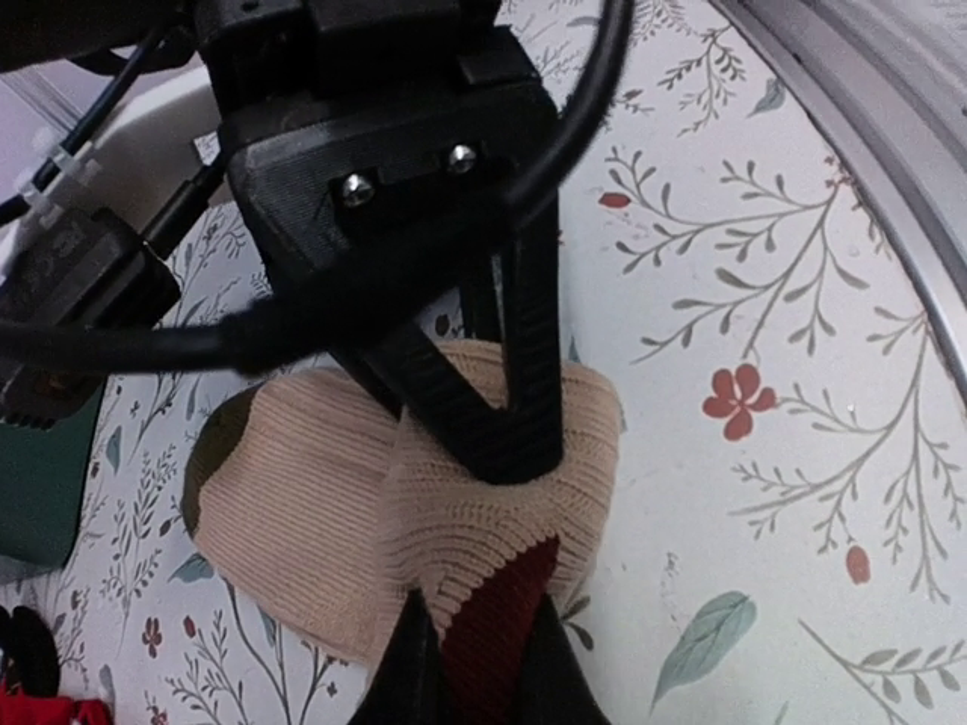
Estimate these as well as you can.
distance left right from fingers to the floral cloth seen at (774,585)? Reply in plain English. 6.3 cm to the right to line up with the floral cloth seen at (774,585).
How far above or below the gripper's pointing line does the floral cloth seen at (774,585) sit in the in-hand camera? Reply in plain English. You need 0.4 cm up.
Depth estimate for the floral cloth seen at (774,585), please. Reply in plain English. The camera is 9.0 cm from the floral cloth seen at (774,585).
